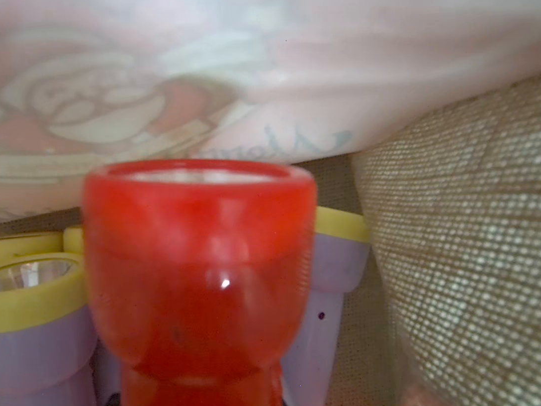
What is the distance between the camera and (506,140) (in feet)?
0.314

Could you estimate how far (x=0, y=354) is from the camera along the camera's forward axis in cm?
9.2

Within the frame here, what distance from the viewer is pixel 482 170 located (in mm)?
101

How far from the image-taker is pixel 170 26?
0.152 ft

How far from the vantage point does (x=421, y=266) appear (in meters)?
0.118

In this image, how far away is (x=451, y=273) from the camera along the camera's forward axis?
108mm

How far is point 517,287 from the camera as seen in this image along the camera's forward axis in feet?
0.305

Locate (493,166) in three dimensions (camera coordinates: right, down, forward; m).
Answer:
(0.053, -0.008, 0.098)

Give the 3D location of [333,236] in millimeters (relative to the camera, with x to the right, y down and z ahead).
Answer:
(25, 14, 153)

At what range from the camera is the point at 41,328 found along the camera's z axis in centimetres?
10.0

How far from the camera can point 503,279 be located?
96 millimetres

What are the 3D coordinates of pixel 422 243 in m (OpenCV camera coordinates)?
(0.046, 0.012, 0.118)
